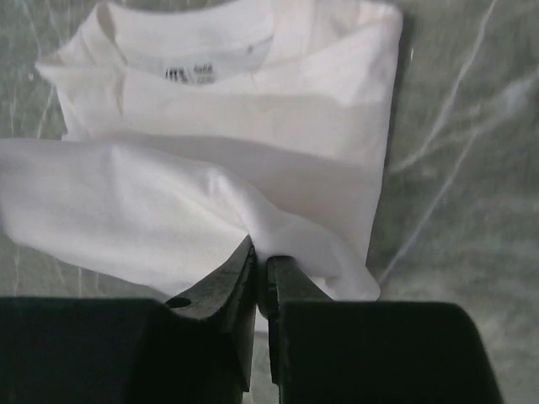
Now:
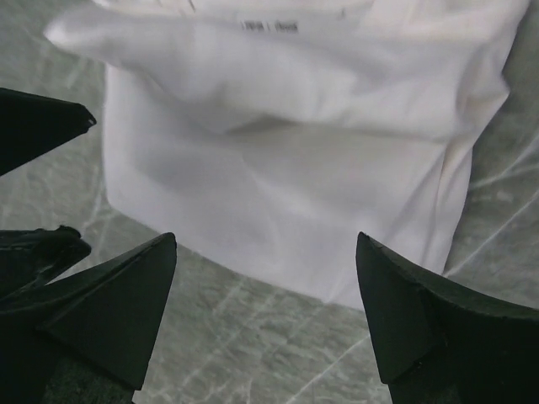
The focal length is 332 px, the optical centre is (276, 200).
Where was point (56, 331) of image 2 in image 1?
on the gripper
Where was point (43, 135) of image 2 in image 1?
moved
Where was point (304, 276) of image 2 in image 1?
hidden
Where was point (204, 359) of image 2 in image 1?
hidden
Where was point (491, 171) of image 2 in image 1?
[410, 150]
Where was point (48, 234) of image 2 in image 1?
moved
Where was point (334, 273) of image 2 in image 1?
hidden
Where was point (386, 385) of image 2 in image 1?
on the gripper
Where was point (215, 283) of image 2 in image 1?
hidden
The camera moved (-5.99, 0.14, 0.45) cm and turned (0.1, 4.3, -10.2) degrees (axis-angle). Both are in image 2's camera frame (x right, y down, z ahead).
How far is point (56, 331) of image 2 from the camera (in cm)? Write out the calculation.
Same point in image 1: it moves with the camera, so can't triangulate
Depth ≈ 6.9 cm
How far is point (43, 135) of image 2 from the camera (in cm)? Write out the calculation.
Same point in image 1: it moved, so can't triangulate
Depth ≈ 17.4 cm
